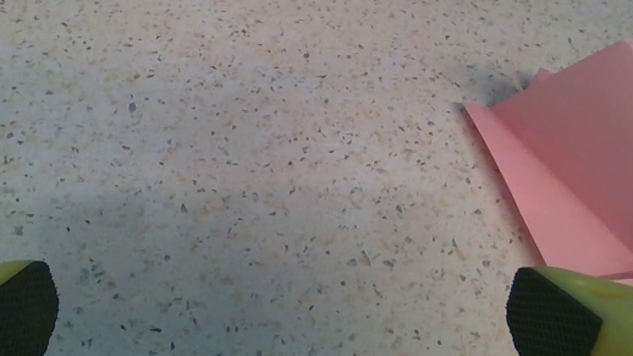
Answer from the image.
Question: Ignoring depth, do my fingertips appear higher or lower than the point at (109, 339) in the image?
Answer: Higher

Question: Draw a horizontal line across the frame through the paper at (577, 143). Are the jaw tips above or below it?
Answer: Below

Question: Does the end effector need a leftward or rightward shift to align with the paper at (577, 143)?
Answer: Right

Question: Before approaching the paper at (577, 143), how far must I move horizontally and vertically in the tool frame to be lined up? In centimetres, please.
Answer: Right 13.4 centimetres, down 3.7 centimetres

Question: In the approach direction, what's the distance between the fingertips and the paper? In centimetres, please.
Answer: 12.0 centimetres

